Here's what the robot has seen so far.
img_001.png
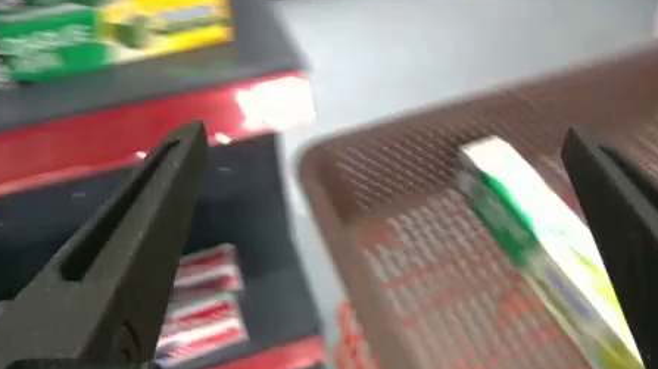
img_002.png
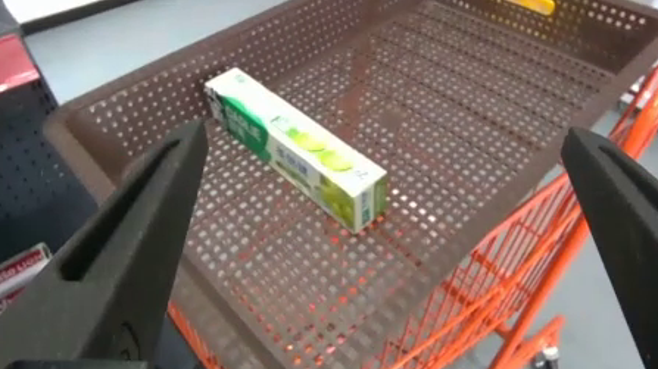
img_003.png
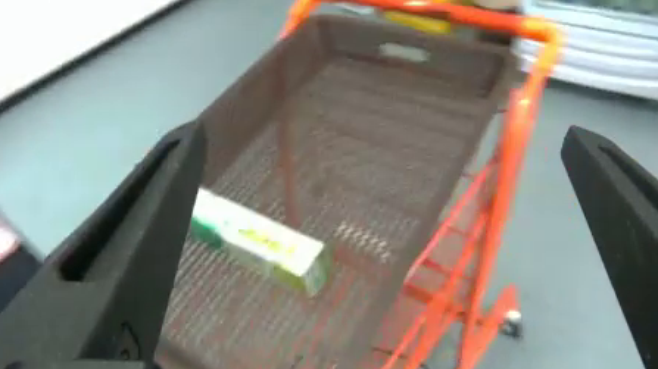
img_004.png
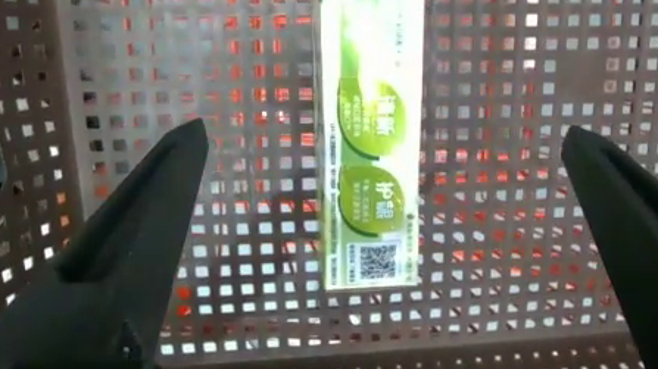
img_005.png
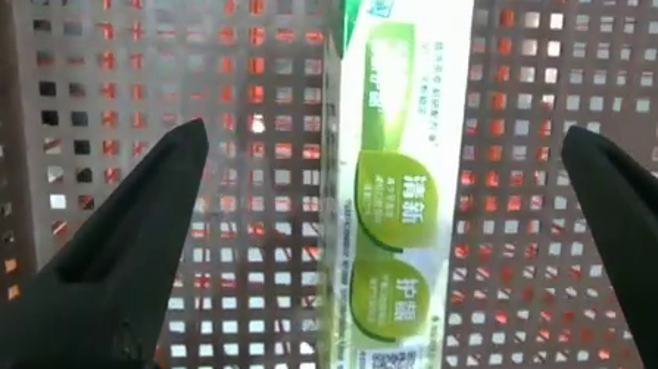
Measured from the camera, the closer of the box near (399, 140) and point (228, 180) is the box near (399, 140).
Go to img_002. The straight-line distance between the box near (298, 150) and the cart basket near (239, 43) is 17cm.
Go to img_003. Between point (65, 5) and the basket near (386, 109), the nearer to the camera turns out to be the basket near (386, 109).
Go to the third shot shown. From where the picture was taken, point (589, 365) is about 119cm away.
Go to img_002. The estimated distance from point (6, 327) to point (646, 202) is 11cm.
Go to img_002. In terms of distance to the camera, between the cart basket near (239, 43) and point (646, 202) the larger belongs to the cart basket near (239, 43).
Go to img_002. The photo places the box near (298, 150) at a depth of 41cm.
